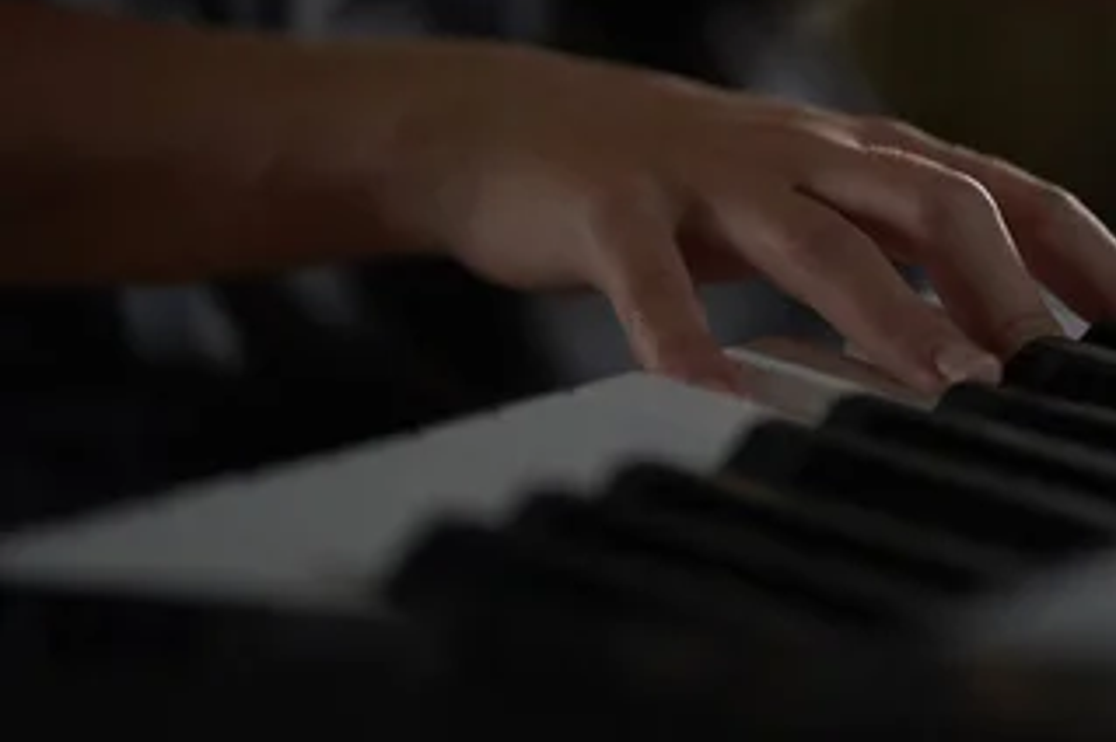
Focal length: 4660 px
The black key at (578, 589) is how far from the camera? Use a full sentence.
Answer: Along the camera's viewing axis, the black key at (578, 589) is 804mm out.
